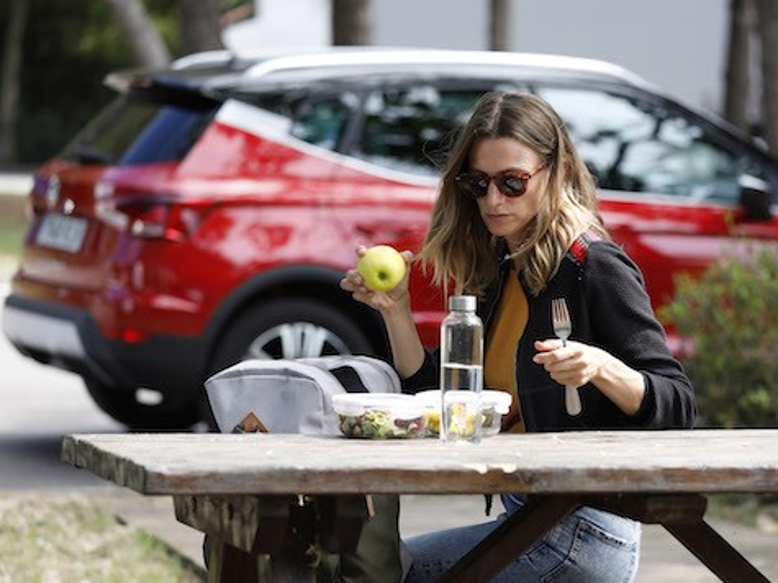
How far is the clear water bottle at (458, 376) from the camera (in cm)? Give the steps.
Edge pixels: (461, 294), (461, 440)
Actual span ≈ 25.5 cm
Apparent span = 440 - 294 = 146 px
Focal length ≈ 4560 px
Depth = focal length × actual span / apparent span = 4560 × 25.5 / 146 = 796.4 cm
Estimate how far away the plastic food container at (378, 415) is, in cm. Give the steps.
Edge pixels: (332, 410), (425, 410)
Actual span ≈ 15.8 cm
Apparent span = 425 - 332 = 93 px
Depth = focal length × actual span / apparent span = 4560 × 15.8 / 93 = 774.7 cm
